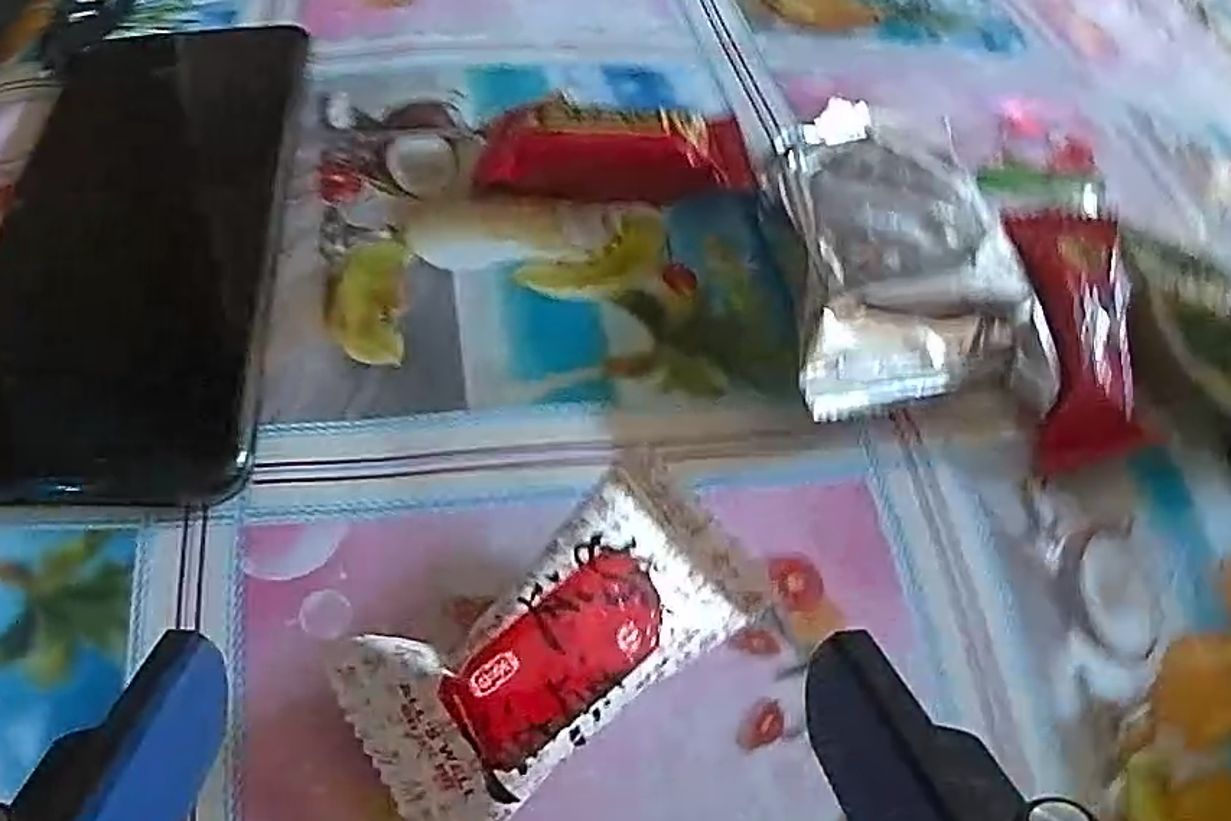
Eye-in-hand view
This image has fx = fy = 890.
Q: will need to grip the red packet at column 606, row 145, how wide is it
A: 2.4cm
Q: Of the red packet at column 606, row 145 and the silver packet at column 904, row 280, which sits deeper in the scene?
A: the red packet
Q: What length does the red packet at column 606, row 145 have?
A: 6.8cm
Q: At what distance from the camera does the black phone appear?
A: 19.1cm
